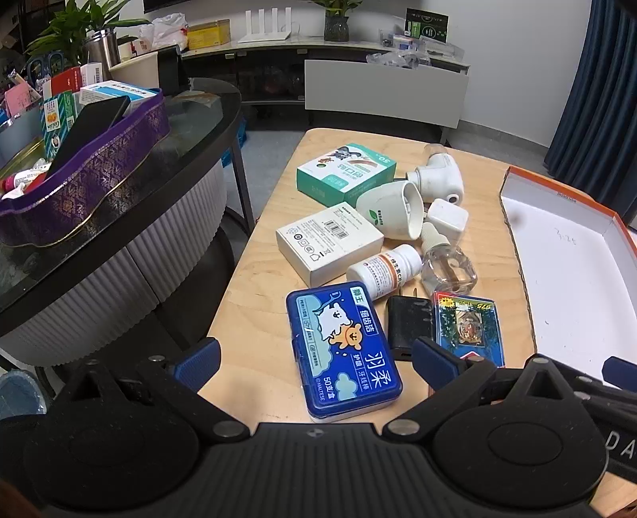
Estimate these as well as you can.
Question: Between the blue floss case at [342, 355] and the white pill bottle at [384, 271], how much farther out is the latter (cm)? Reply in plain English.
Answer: 5 cm farther.

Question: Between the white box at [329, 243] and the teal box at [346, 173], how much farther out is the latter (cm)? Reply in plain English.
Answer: 6 cm farther.

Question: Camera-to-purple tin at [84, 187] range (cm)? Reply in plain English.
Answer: Its depth is about 20 cm.

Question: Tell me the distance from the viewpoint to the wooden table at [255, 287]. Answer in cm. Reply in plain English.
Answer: 25 cm or so.

